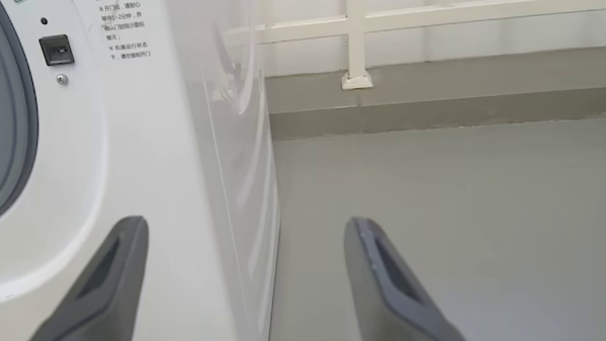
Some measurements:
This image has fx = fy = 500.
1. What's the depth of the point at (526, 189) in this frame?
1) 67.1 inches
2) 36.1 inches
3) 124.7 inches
2
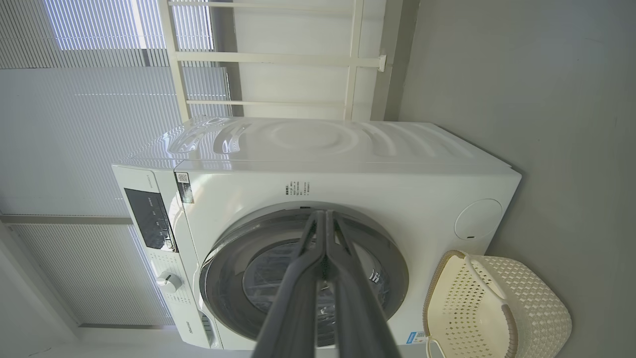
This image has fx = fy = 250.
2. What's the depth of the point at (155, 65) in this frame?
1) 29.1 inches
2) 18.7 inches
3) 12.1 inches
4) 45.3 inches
4
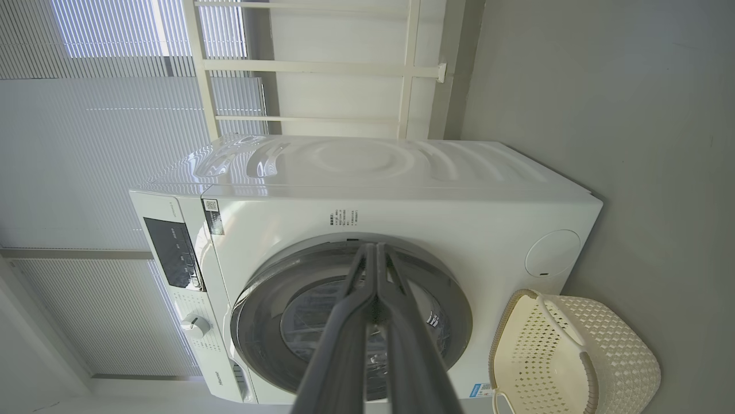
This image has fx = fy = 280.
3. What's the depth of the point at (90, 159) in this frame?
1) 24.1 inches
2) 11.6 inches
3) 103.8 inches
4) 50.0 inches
4
